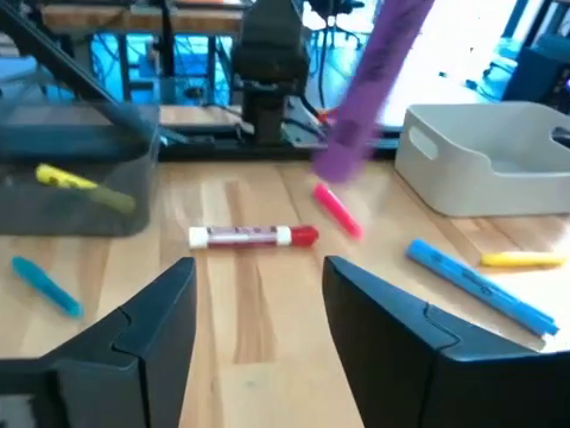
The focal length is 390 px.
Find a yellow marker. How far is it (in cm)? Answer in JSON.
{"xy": [513, 259], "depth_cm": 35.3}
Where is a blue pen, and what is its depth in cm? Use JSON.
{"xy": [448, 268], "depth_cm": 33.3}
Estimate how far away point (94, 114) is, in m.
0.43
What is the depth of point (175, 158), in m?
0.48
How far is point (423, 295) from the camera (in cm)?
32.4
